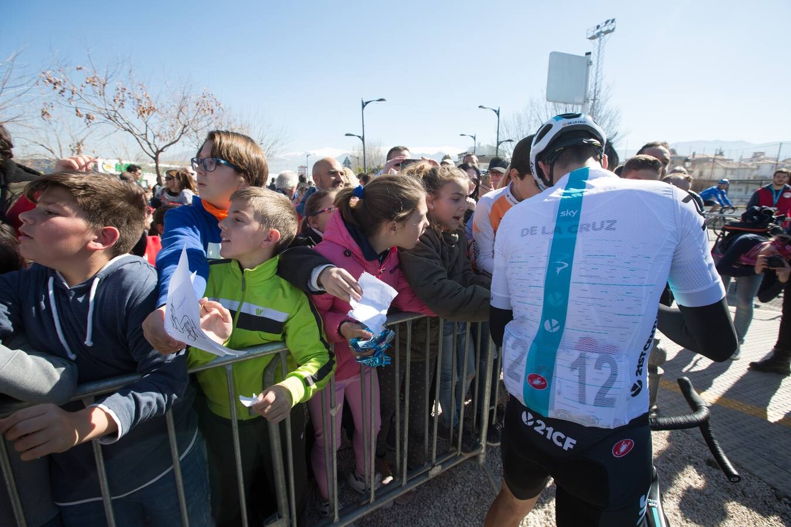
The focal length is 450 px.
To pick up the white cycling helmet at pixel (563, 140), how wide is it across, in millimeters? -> About 202 mm
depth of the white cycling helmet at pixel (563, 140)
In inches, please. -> About 45.9 in
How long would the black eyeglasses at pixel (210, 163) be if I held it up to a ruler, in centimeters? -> About 15.6 cm
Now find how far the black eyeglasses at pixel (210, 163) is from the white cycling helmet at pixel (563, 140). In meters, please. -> About 1.018 m
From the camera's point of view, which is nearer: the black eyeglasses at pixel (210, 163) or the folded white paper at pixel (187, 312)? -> The folded white paper
